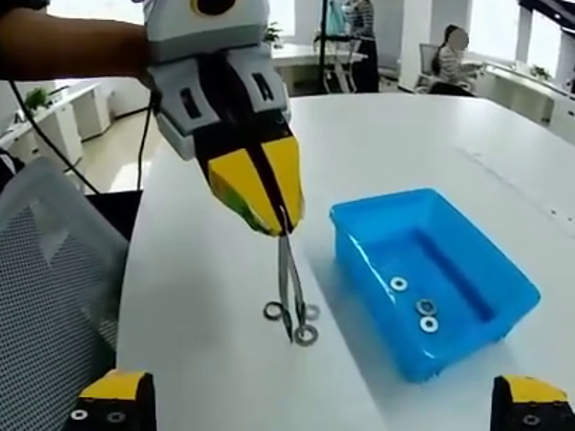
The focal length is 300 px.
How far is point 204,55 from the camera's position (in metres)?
0.167

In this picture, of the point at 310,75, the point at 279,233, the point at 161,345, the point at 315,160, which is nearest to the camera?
the point at 279,233

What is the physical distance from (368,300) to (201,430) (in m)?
0.165

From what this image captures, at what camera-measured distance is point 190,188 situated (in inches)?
16.90

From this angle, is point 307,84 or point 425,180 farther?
point 307,84

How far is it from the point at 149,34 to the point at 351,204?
0.219 m

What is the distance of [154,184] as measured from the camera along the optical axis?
1.496 feet

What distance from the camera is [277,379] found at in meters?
0.193

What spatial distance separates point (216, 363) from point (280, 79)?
20.6 centimetres

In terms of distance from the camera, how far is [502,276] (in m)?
0.202

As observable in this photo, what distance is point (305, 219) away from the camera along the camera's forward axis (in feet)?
1.141

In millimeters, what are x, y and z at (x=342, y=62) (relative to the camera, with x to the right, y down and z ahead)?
(387, -1193, 2078)

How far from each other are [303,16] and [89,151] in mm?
3255

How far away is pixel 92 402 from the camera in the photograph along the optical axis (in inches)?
2.86

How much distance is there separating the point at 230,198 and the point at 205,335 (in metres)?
0.138

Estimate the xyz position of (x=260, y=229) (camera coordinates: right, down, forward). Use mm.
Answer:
(-13, 7, 148)

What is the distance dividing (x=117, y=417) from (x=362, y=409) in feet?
0.528

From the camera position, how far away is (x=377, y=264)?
276 mm

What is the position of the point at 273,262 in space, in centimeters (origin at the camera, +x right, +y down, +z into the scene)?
(-1.4, 4.6, 29.3)

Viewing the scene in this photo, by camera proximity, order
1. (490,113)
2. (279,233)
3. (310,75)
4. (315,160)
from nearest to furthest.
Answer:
(279,233) → (315,160) → (490,113) → (310,75)

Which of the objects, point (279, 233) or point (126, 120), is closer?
point (279, 233)

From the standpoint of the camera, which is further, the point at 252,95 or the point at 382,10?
the point at 382,10

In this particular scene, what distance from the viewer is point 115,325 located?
0.877 ft
